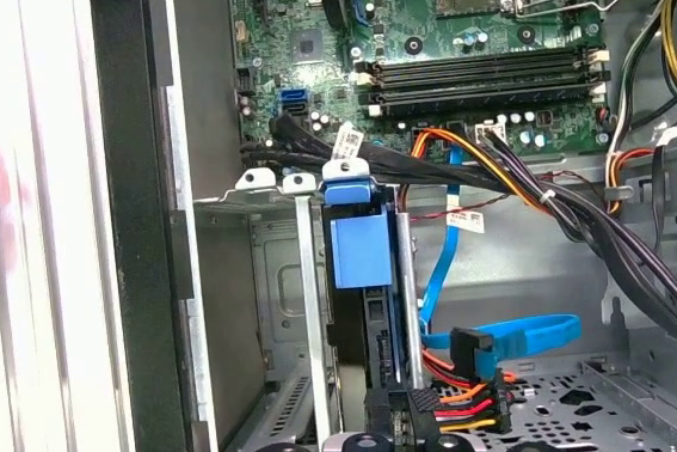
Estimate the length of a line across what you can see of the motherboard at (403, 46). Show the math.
Real size ≈ 24.4 cm
Edge pixels: (235, 46), (603, 46)
Size in the image = 603 - 235 = 368 px
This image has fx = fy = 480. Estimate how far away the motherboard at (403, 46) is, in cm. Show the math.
Distance = focal length * real size / size in the image = 480 * 24.4 / 368 = 31.8 cm
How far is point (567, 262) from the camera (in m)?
0.333
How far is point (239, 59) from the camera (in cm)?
32.0
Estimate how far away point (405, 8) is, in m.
0.317
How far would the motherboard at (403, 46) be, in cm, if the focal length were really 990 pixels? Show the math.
Distance = focal length * real size / size in the image = 990 * 24.4 / 368 = 65.6 cm
